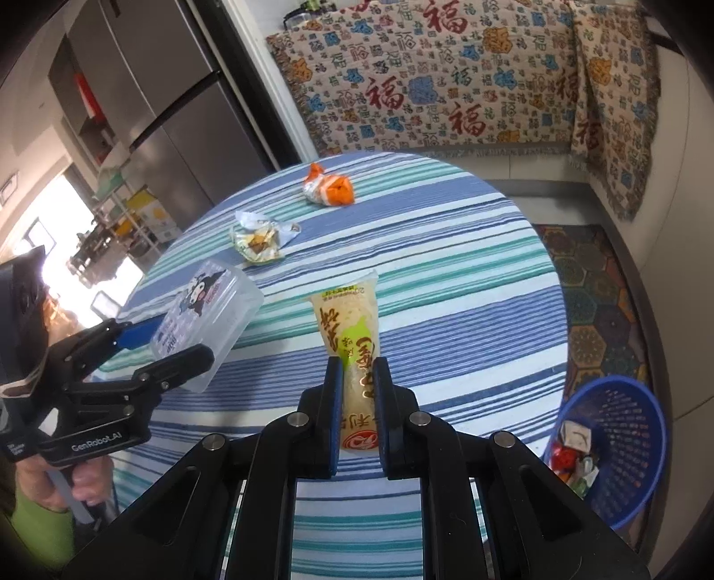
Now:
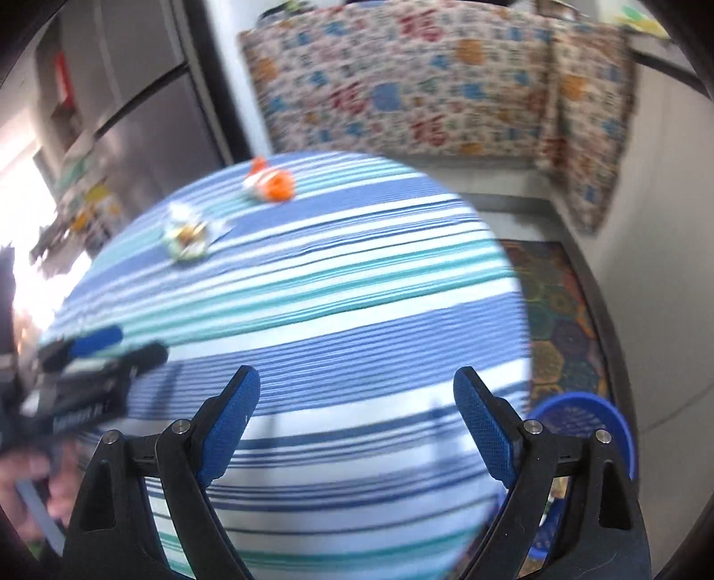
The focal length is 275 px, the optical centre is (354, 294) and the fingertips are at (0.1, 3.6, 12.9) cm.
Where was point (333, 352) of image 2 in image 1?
[409, 342]
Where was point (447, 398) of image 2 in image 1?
[506, 378]
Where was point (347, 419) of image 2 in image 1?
[425, 398]
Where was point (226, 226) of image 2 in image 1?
[294, 230]
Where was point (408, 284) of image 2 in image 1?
[469, 280]
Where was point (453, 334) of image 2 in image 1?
[507, 324]
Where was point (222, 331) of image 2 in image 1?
[307, 328]
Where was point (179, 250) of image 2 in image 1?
[253, 255]
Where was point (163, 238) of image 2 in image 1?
[235, 243]
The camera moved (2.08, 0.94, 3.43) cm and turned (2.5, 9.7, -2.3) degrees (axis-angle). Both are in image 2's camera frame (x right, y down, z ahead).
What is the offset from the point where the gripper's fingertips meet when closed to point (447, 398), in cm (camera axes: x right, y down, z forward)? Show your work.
Match in image 1: (506, 378)
Lens distortion: too large to triangulate
Depth ≈ 14.6 cm
Right of the camera ≈ 5.5 cm
Down from the camera ≈ 6.1 cm
From the fingertips = (right, down, depth) − fingertips = (5.5, 6.1, 14.6) − (0.1, 3.6, 12.9) = (5.4, 2.5, 1.7) cm
Between the fingers? no
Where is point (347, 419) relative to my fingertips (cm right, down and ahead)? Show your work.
Match in image 1: (425, 398)
Lens distortion: too large to triangulate
Depth ≈ 14.7 cm
Right of the camera ≈ -0.4 cm
Down from the camera ≈ 7.2 cm
From the fingertips = (right, down, depth) − fingertips = (-0.4, 7.2, 14.7) − (0.1, 3.6, 12.9) = (-0.5, 3.6, 1.8) cm
Between the fingers? no
